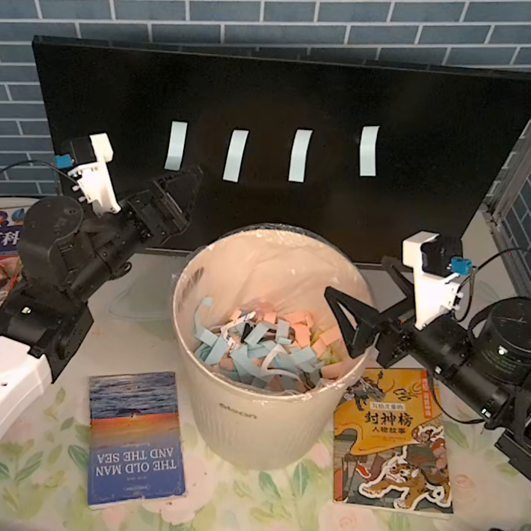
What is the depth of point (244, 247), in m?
0.797
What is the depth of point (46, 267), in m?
0.507
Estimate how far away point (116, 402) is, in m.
0.922
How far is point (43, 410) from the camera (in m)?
0.928
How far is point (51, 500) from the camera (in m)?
0.837
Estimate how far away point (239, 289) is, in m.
0.865
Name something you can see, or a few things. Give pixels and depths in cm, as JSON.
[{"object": "pile of discarded sticky notes", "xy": [263, 348], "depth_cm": 85.7}]
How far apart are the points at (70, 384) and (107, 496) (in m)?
0.207
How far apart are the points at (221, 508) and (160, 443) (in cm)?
13.6
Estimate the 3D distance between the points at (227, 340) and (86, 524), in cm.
34.0
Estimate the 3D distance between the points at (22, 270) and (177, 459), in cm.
47.3
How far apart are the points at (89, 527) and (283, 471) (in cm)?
30.3
